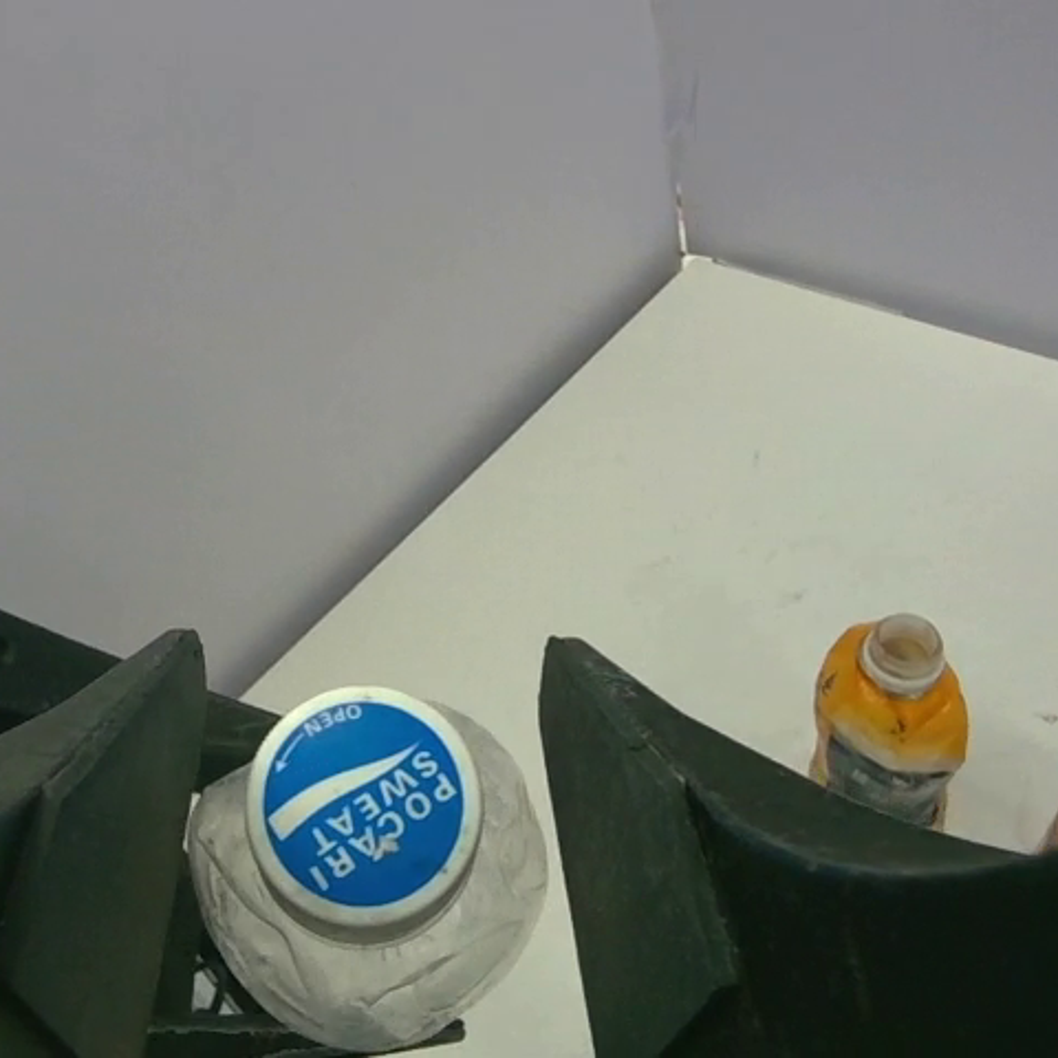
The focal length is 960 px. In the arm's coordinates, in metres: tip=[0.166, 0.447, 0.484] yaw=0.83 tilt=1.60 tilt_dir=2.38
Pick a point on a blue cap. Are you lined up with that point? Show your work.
Blue cap: at (364, 781)
Spot straight below the gripper: below the image
Offset right in the image ≈ 0.005 m
Offset up in the image ≈ -0.032 m (as if seen from straight overhead; perspective puts the point's pixel above the landing spot)
Image right, in the arm's axes = (cos(yaw), sin(yaw)) = (cos(0.83), sin(0.83)) = (0.675, 0.738)
Image up, in the arm's axes = (-sin(yaw), cos(yaw)) = (-0.738, 0.675)
Move = offset right × image right + offset up × image up = 0.005 × (0.675, 0.738) + (-0.032) × (-0.738, 0.675) = (0.027, -0.018) m
New position = tip + move = (0.166, 0.447) + (0.027, -0.018) = (0.193, 0.429) m
Length of the move = √(0.027² + (-0.018)²) = 0.032 m
Lined up (within 0.02 m)? 0.032 ≥ 0.02, so no
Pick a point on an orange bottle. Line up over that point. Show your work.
Orange bottle: at (891, 699)
Spot straight below the gripper: below the image
Offset right in the image ≈ 0.132 m
Offset up in the image ≈ 0.127 m
Image right, in the arm's axes = (cos(yaw), sin(yaw)) = (cos(0.83), sin(0.83)) = (0.675, 0.738)
Image up, in the arm's axes = (-sin(yaw), cos(yaw)) = (-0.738, 0.675)
Move = offset right × image right + offset up × image up = 0.132 × (0.675, 0.738) + 0.127 × (-0.738, 0.675) = (-0.005, 0.183) m
New position = tip + move = (0.166, 0.447) + (-0.005, 0.183) = (0.161, 0.630) m
Length of the move = √((-0.005)² + 0.183²) = 0.183 m
Lined up before moving (within 0.02 m)? 0.183 ≥ 0.02, so no
